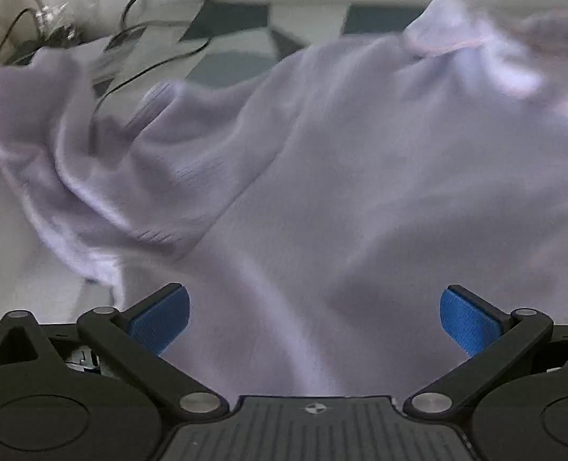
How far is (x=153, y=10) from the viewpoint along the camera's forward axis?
448mm

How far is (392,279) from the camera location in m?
0.180

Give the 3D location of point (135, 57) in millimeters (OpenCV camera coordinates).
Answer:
(-170, -188, 394)

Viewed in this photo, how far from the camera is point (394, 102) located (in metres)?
0.244

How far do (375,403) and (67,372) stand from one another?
0.191 feet

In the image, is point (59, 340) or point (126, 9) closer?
point (59, 340)

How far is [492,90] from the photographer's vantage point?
8.55 inches

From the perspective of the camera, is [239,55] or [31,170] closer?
[31,170]

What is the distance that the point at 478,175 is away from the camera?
0.639 feet

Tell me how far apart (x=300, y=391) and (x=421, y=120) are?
0.172m

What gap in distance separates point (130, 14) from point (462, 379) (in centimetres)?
57.3

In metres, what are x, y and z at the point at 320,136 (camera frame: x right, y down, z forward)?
(0.022, -0.056, 0.235)

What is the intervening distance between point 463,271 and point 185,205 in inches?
6.08

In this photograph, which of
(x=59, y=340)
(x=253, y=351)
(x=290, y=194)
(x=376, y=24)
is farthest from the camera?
(x=376, y=24)

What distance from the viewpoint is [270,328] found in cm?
17.9

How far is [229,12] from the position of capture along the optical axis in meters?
0.405

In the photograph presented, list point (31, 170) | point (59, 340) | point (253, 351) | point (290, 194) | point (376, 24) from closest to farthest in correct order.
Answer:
point (59, 340) → point (253, 351) → point (290, 194) → point (31, 170) → point (376, 24)

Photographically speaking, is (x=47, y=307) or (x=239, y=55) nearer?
(x=47, y=307)

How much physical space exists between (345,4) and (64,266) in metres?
0.369

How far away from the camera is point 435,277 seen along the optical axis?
17.5 centimetres

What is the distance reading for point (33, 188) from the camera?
10.56 inches

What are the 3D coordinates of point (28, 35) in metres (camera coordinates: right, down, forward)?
(-0.455, -0.323, 0.526)

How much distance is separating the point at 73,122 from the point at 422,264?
0.270 meters
